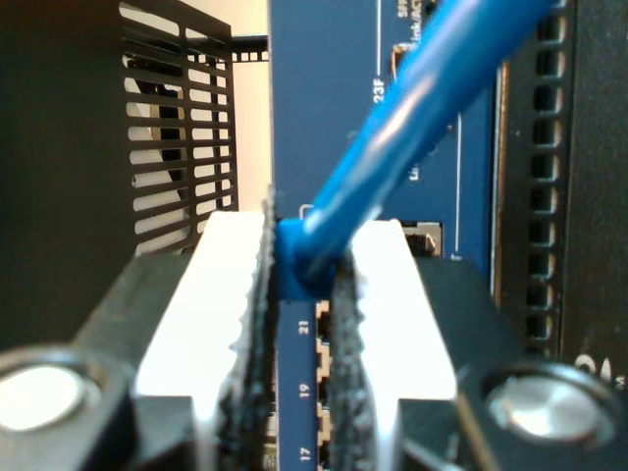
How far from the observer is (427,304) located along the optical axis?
0.269 feet

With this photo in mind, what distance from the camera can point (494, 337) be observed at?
7.5 cm

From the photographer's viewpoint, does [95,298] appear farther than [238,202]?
No

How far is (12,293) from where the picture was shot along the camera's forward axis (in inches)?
10.43

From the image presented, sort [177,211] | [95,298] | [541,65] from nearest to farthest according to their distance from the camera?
[541,65] → [95,298] → [177,211]

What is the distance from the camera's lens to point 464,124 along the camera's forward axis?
0.115 metres

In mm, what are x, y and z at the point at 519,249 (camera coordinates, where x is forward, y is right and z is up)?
(106, 35, -3)

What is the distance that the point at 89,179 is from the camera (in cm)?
31.7

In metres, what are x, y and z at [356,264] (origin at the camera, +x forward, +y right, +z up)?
(0.092, 0.005, -0.005)

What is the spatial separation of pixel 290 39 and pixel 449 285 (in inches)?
2.37

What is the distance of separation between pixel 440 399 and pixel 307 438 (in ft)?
0.258

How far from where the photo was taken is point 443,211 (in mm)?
118

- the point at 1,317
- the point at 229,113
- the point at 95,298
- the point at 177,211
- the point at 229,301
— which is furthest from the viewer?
the point at 229,113

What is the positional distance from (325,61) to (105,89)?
24.5 centimetres

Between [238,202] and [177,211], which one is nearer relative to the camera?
[177,211]

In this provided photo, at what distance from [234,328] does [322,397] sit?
0.210ft

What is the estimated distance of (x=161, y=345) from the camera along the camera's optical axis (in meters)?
0.072

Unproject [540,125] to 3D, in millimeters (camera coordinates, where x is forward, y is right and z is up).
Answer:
(103, 37, 18)

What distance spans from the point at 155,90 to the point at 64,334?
168 mm

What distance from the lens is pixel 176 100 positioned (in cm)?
41.7

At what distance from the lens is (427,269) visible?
9.1cm

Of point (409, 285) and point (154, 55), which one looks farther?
point (154, 55)

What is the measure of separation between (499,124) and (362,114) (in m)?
0.026
